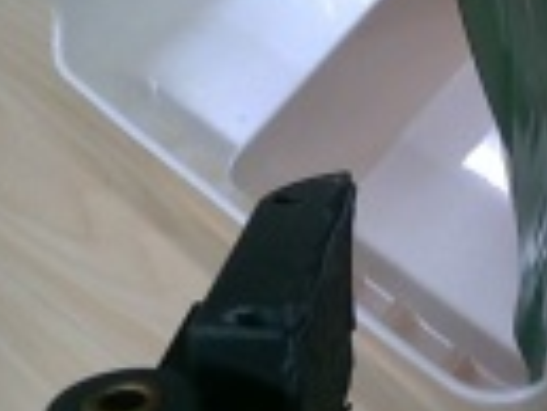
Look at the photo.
The range from the camera to the spot at pixel 133,315 is 351 mm.
The vector from the spot at pixel 201,154 to the spot at pixel 57,82 has a length of 85 mm.
The scene depth at the spot at pixel 201,154 is 368 mm.
The straight-line distance between the spot at pixel 460,269 and the spot at pixel 27,374 is 164 mm.
In camera coordinates, the spot at pixel 27,374 has a depth of 357 mm.
The spot at pixel 235,180 appears at a camera distance of 287 mm.
From the lens, the spot at pixel 57,82 is about 414 mm away.
Between the spot at pixel 460,269 and the spot at pixel 222,120, the one more in the foreground is the spot at pixel 460,269.
